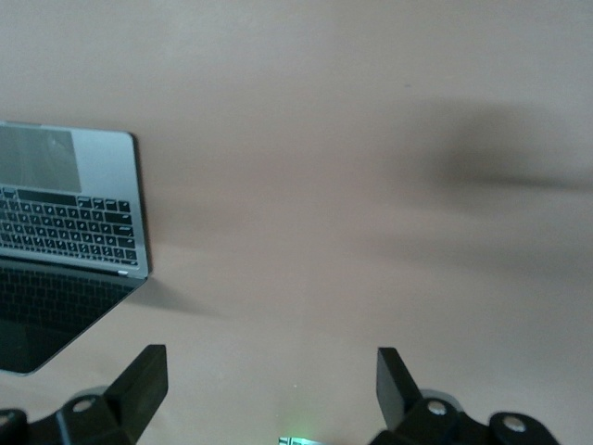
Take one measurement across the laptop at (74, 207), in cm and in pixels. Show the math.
Physical size ~ 26.2 cm
Edge pixels: (74, 128), (74, 338)
Size in pixels = 338 - 128 = 210 px
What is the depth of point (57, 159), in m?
0.476
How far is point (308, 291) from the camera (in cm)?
50.1
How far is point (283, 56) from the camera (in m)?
0.397
